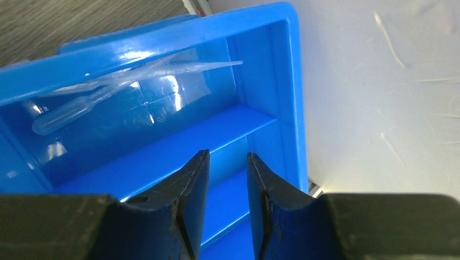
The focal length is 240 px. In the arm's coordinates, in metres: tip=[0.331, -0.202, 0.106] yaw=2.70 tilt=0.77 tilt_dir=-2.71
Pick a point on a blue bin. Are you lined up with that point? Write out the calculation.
Blue bin: at (95, 158)
Going straight down, the gripper lands at: (178, 122)
Error right in the image ≈ -0.073 m
Error up in the image ≈ -0.019 m
Image right, in the arm's axes = (cos(yaw), sin(yaw)) = (cos(2.70), sin(2.70)) = (-0.904, 0.427)
Image up, in the arm's axes = (-sin(yaw), cos(yaw)) = (-0.427, -0.904)
Move = error right · image right + error up · image up = -0.073 · (-0.904, 0.427) + (-0.019) · (-0.427, -0.904) = (0.074, -0.014) m
Goal = tip + move = (0.331, -0.202) + (0.074, -0.014) = (0.405, -0.216) m
Length of the move = √(0.074² + (-0.014)²) = 0.075 m
Lined up (within 0.02 m)? 0.075 ≥ 0.02, so no
